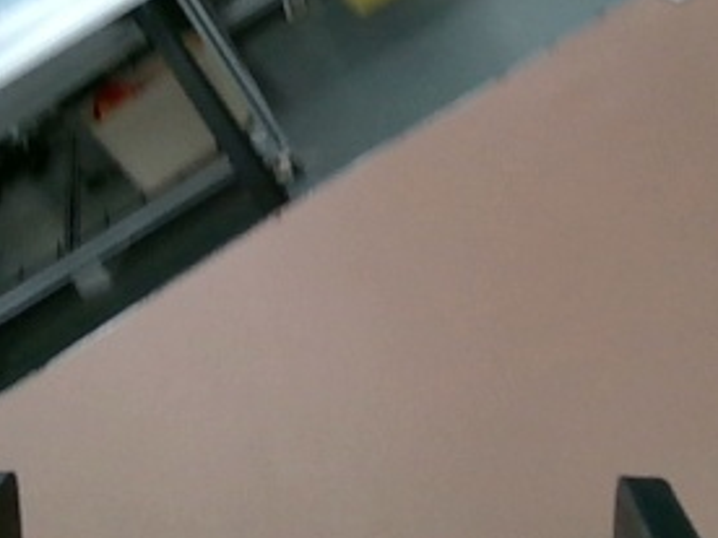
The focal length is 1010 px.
farthest of the spot at x=706, y=318 and the spot at x=388, y=336 - The spot at x=388, y=336.
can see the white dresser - No.
line length the spot at x=141, y=326 to the spot at x=714, y=430 - 36.9cm.
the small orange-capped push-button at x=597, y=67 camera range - Not in the image.
real distance the spot at x=534, y=71 to the table at x=633, y=300 - 23.3cm.
